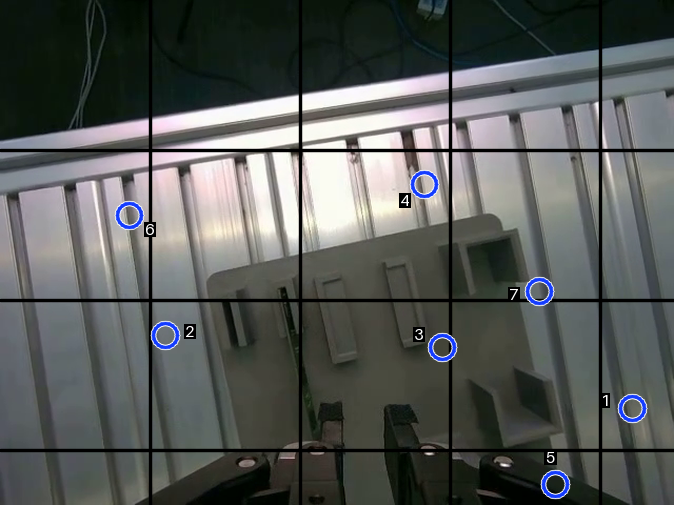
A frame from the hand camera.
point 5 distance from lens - 9.9 cm
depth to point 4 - 29.6 cm
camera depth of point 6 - 29.2 cm
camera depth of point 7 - 29.6 cm
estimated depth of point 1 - 29.4 cm
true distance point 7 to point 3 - 8.3 cm
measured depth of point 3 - 28.3 cm
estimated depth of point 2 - 28.7 cm
